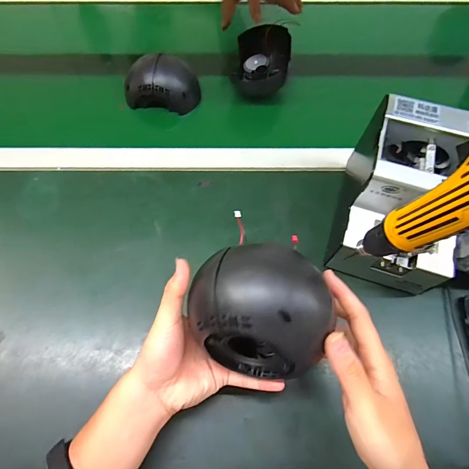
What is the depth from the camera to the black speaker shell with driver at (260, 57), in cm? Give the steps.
Edge pixels: (263, 24), (263, 99)
Actual size across the view ≈ 12.7 cm
Size in pixels = 99 - 24 = 75 px
Focal length ≈ 340 px
Distance = focal length * actual size / size in pixels = 340 * 12.7 / 75 = 57.6 cm
